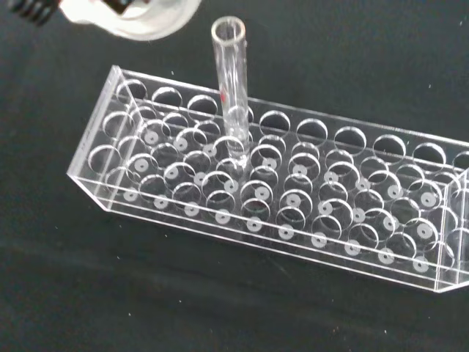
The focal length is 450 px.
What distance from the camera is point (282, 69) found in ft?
1.25

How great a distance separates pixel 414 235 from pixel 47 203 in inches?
10.66

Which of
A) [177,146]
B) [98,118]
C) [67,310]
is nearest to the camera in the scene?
[98,118]

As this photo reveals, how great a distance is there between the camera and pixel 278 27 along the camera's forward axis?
396 millimetres

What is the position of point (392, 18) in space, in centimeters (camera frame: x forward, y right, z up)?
(39.9, 13.7, 14.0)

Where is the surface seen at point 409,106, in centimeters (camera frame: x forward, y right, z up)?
(36.6, 14.0, 5.7)

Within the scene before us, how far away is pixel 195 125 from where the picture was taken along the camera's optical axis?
0.35m

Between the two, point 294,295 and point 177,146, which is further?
point 177,146

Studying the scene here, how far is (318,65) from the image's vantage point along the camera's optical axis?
1.251 feet

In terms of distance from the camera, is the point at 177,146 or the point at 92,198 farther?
the point at 177,146

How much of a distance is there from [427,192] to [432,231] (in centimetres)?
2.9

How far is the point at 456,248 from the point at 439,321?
51 mm

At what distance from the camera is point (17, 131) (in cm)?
36.0

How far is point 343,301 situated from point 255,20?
0.814 ft

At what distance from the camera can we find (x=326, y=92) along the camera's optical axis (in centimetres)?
37.1

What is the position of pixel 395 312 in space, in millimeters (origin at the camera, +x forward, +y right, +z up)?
(308, 108, -92)

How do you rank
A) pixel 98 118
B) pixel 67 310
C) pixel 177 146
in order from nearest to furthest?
1. pixel 98 118
2. pixel 67 310
3. pixel 177 146

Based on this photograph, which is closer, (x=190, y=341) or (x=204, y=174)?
(x=190, y=341)

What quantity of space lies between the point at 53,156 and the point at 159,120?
87 mm

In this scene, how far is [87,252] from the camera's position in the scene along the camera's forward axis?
0.32 metres

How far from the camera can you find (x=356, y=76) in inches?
14.86

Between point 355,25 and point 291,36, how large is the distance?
0.06 meters

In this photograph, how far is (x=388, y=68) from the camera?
0.38 m
